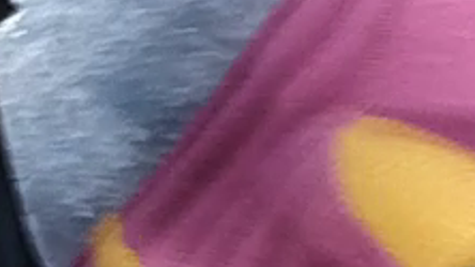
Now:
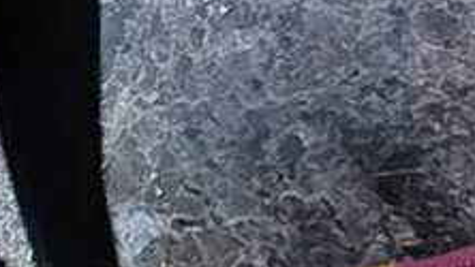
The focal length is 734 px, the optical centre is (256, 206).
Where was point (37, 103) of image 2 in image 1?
moved
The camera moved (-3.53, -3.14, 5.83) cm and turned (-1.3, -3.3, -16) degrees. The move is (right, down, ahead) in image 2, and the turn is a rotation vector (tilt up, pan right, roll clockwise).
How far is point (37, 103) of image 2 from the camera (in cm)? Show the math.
In image 1: it moved, so can't triangulate
Estimated depth ≈ 9.1 cm
